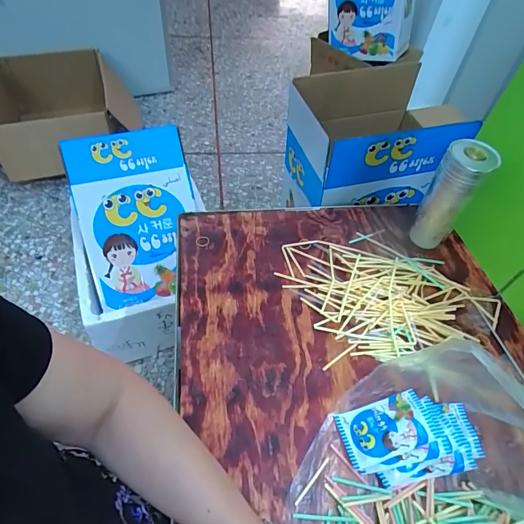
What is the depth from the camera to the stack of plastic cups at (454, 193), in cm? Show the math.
Opposite edges: (484, 142), (411, 240)
Physical span across the view ~ 18.6 cm
Apparent span = sqrt((484 - 411)**2 + (240 - 142)**2) = 122 px
Focal length ~ 380 px
Distance from the camera = focal length * physical span / apparent span = 380 * 18.6 / 122 = 57.9 cm
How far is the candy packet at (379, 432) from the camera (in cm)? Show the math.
Opposite edges: (345, 448), (426, 420)
Physical span across the view ~ 10.3 cm
Apparent span = sqrt((426 - 345)**2 + (448 - 420)**2) = 86 px
Distance from the camera = focal length * physical span / apparent span = 380 * 10.3 / 86 = 45.5 cm
